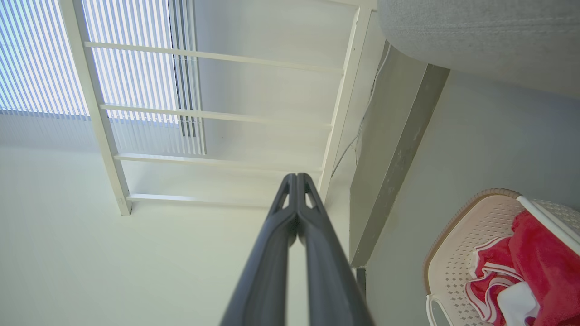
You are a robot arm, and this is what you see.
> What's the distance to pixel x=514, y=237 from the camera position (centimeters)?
33.0cm
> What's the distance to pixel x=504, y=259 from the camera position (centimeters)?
37.3cm
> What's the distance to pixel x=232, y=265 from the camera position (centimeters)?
91.9cm
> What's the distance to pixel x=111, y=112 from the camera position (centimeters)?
79.6cm
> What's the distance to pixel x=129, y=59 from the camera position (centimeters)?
70.5cm
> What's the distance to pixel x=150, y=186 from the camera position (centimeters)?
96.6cm
